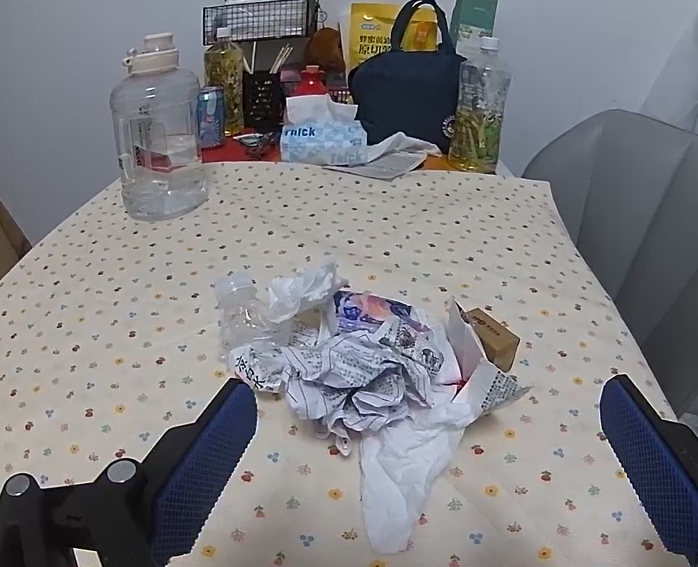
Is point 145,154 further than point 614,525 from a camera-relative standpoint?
Yes

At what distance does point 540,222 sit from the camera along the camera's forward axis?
52.0 cm

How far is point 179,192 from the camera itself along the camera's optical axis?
50.3 centimetres

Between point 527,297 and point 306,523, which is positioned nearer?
point 306,523

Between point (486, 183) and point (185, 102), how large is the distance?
0.445 m

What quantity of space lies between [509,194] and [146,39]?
55.0 centimetres

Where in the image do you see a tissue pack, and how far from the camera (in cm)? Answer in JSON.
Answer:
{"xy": [322, 140], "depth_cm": 63.9}

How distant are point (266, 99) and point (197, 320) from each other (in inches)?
26.88

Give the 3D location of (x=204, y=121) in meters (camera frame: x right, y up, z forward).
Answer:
(-0.279, 0.292, 0.727)

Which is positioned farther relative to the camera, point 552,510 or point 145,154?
point 145,154

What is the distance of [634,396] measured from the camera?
0.282 feet

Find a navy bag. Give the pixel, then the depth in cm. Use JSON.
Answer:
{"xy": [409, 90], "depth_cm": 69.1}

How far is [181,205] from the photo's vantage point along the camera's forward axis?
0.510m

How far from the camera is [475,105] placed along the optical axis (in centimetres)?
62.2

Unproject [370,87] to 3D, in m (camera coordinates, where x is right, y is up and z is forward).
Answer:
(0.029, 0.346, 0.707)

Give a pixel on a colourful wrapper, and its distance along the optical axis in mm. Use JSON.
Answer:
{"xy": [370, 311], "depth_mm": 303}

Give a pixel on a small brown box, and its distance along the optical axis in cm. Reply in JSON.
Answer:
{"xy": [493, 339], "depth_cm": 28.4}

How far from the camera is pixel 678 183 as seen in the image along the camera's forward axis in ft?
1.721

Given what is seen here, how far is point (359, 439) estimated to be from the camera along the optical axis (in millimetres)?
255

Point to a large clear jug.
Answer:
(158, 142)

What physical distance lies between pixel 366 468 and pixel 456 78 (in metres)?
0.659

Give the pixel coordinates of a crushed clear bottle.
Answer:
(241, 313)

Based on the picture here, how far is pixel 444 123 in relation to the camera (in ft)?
2.331
